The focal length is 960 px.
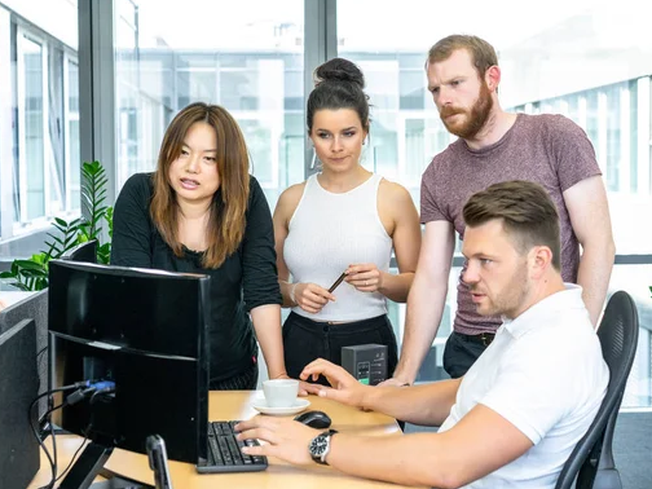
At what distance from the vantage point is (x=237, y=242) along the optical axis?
2593 mm

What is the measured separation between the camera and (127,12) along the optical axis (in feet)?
16.3

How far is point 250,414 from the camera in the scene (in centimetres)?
236

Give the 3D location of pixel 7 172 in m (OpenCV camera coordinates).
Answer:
(-1.64, -0.37, 4.94)

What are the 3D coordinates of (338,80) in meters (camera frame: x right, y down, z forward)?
(0.04, -0.52, 3.02)

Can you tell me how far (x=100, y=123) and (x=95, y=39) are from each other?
429 mm

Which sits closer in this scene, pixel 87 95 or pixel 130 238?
pixel 130 238

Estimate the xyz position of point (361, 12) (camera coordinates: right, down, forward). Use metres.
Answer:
(0.18, -1.21, 4.97)

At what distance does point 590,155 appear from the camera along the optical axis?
2668 mm

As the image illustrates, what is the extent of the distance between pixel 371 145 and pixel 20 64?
1860mm

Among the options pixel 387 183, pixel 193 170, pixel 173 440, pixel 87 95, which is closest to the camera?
pixel 173 440

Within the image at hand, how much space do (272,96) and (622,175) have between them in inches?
75.5

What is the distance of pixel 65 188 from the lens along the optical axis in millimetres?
5012

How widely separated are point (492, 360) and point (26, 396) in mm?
957

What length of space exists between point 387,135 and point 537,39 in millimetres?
939

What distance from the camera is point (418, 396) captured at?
2.37 meters

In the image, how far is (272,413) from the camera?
2.30m

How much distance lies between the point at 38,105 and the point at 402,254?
2.67 m

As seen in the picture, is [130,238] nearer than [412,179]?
Yes

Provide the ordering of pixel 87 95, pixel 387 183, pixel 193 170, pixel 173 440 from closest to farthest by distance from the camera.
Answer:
pixel 173 440 < pixel 193 170 < pixel 387 183 < pixel 87 95

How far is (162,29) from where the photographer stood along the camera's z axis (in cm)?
499

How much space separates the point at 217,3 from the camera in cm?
497

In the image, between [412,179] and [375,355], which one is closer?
[375,355]
